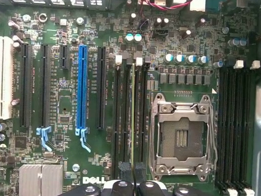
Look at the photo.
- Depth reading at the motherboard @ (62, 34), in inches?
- 8 in
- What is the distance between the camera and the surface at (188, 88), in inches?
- 9 in
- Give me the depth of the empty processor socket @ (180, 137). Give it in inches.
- 9 in
